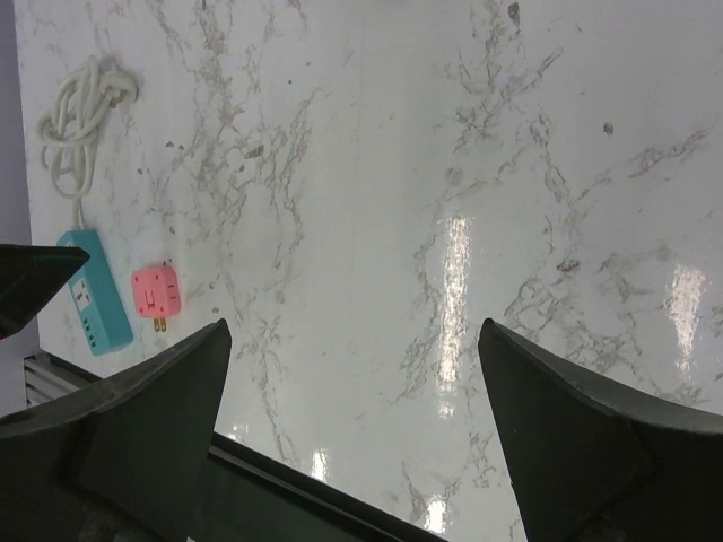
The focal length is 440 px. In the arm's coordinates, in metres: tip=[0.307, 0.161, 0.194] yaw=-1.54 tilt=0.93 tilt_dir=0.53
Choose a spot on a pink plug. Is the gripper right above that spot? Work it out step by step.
Pink plug: at (156, 298)
Where the gripper would land: (499, 283)
Error right in the picture ≈ -0.368 m
Error up in the picture ≈ -0.035 m
Picture right, in the arm's axes = (cos(yaw), sin(yaw)) = (cos(-1.54), sin(-1.54)) = (0.031, -1.000)
Picture up, in the arm's axes = (-sin(yaw), cos(yaw)) = (1.000, 0.031)
Move = error right × picture right + error up × picture up = -0.368 × (0.031, -1.000) + (-0.035) × (1.000, 0.031) = (-0.046, 0.367) m
Goal = tip + move = (0.307, 0.161) + (-0.046, 0.367) = (0.261, 0.528) m
Length of the move = √((-0.046)² + 0.367²) = 0.370 m
Lined up (within 0.02 m)? 0.370 ≥ 0.02, so no
